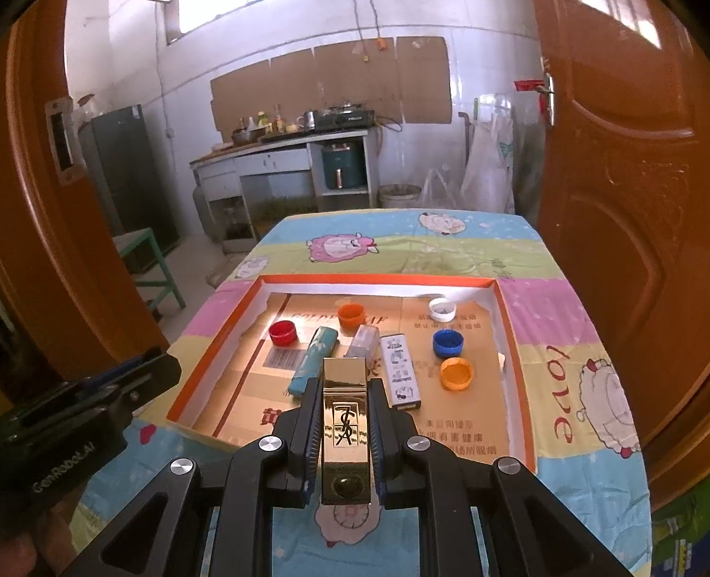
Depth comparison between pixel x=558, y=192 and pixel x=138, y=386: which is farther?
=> pixel x=558, y=192
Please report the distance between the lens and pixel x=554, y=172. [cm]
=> 73.8 cm
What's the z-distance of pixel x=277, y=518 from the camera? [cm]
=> 16.0 cm
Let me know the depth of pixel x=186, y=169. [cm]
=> 221.2 cm
